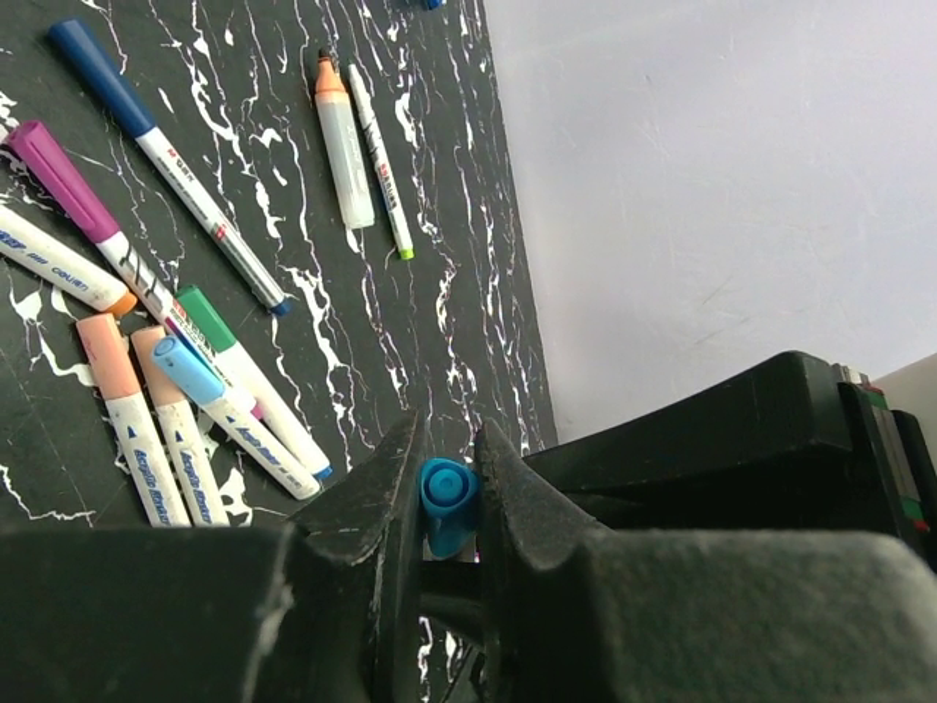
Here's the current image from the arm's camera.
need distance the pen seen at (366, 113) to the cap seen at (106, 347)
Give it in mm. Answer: Around 238 millimeters.
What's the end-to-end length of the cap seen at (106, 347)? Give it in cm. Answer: Around 3.0 centimeters.
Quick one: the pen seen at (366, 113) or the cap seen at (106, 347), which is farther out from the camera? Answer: The pen.
